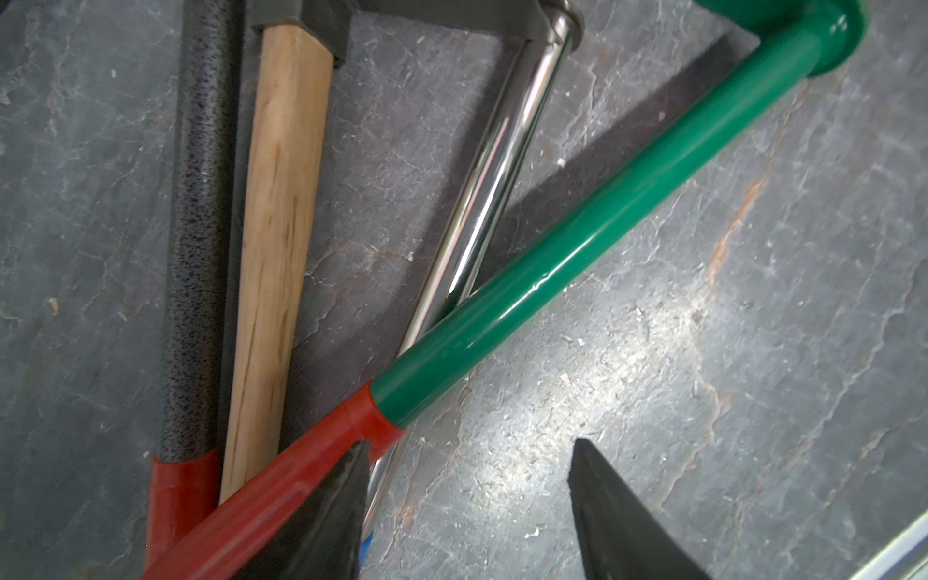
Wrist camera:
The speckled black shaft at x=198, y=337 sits 136 millimetres from the gripper's fingertips.
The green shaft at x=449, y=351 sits 38 millimetres from the gripper's fingertips.
